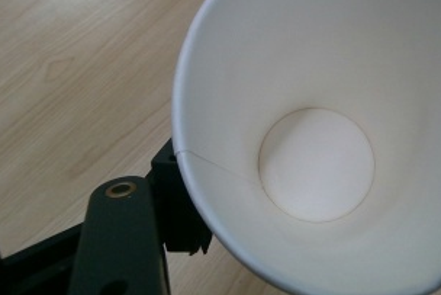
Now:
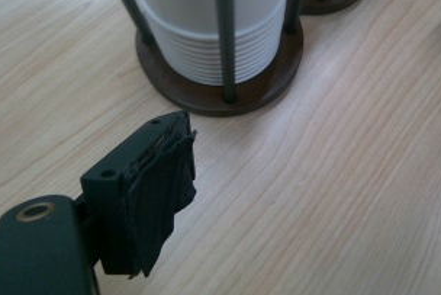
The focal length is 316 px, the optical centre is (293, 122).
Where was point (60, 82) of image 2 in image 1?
[161, 43]
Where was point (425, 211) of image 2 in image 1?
out of view
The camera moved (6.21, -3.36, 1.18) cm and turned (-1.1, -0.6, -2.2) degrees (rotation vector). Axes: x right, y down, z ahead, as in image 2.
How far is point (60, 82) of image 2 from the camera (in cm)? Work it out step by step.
Same point in image 1: (161, 43)
Lens distortion: small
Without the rotation = (161, 43) rotated by (1.1, 0.6, 2.2) degrees = (167, 32)
Shift in x = 167 - 60 = 107 px
Pixels from centre = 167 - 293 = -126 px
Depth = (focal length * move right - pixels from centre * move ahead) / shift = (316 * 6.21 - (-126) * 1.18) / 107 = (1962.36 - (-148.68)) / 107 = 2111.04 / 107 = 19.7 cm
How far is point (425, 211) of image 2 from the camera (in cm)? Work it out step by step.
Same point in image 1: out of view, so can't triangulate
Depth ≈ 19.2 cm
